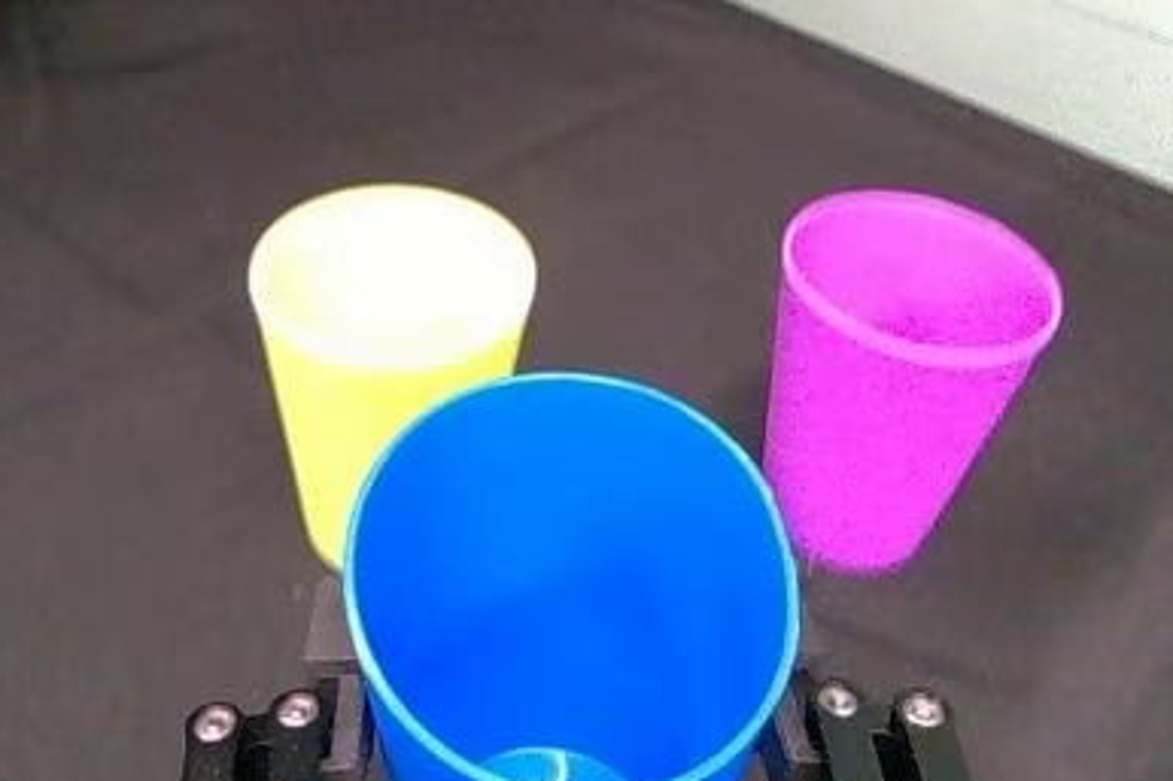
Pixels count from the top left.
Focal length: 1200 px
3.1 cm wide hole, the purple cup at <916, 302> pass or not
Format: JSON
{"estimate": false}
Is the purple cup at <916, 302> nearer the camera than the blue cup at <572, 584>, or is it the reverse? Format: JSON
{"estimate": "blue cup"}
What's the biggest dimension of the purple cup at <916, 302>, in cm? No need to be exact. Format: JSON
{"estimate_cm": 9}
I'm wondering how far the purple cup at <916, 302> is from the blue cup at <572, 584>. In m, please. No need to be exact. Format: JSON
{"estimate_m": 0.16}
